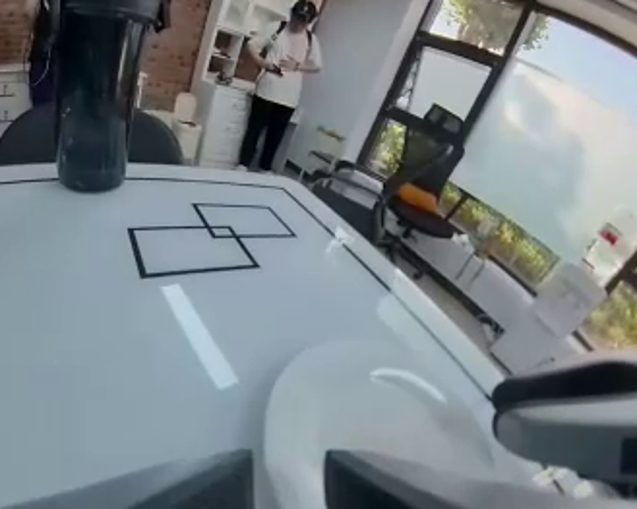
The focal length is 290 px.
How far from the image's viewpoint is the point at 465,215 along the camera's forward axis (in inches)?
101.83

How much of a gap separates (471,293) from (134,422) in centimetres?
253.0

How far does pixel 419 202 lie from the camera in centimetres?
217.6

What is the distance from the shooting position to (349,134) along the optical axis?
114.91 inches

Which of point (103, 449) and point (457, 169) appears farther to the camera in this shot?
point (457, 169)

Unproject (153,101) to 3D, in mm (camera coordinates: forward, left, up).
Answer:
(2451, 1513, 1521)

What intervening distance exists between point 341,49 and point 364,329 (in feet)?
11.185

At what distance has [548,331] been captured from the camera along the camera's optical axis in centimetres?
167.3

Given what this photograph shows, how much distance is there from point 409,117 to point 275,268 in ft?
9.994

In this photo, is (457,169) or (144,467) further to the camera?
(457,169)

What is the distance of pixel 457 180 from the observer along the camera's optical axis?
2.595m

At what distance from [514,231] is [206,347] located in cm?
282.2

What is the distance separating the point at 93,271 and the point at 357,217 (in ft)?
4.376

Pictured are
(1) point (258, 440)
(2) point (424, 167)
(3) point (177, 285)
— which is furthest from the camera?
(2) point (424, 167)

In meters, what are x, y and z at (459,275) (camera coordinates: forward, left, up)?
(2.307, -1.157, -0.149)

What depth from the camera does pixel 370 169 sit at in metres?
3.286

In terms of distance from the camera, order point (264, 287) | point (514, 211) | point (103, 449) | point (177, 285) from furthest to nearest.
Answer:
point (514, 211) > point (264, 287) > point (177, 285) > point (103, 449)

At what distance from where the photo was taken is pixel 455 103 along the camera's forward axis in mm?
2532

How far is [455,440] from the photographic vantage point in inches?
6.36

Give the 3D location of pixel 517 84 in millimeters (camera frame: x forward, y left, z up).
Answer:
(2142, -1681, 1481)

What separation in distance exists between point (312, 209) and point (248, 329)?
0.246 metres

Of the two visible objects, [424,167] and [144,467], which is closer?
[144,467]

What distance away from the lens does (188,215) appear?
0.876 ft
